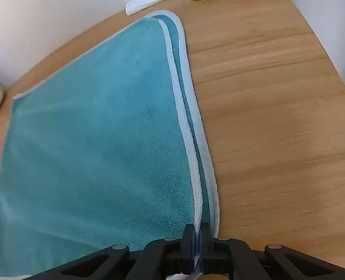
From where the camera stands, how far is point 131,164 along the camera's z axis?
20.3cm

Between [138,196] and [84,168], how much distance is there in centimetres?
8.9

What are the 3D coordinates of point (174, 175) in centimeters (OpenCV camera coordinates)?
(0.2, 2.8, 18.4)

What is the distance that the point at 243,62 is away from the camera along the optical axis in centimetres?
21.6

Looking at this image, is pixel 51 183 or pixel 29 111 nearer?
pixel 51 183

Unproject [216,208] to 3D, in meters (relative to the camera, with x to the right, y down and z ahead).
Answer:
(0.032, 0.050, 0.164)

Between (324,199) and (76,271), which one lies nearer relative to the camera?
(76,271)

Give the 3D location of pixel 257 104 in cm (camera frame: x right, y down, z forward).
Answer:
(7.2, -3.2, 19.0)

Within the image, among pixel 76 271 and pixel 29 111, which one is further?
pixel 29 111

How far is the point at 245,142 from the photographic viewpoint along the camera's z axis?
0.590 ft

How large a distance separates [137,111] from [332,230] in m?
0.206

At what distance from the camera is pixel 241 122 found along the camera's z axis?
0.189m

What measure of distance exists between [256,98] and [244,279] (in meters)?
0.164

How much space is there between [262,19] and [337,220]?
227mm

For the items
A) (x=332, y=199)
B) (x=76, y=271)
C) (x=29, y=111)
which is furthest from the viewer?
(x=29, y=111)

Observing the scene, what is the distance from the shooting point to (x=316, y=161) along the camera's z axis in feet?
0.487

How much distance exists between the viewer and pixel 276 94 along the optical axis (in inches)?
7.34

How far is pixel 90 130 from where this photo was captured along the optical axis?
0.259 metres

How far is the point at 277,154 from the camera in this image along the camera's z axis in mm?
164

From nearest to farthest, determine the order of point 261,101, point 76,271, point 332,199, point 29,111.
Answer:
point 76,271, point 332,199, point 261,101, point 29,111

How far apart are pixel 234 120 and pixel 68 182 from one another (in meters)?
0.178

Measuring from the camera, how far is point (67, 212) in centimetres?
20.1

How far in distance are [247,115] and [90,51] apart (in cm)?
28.5
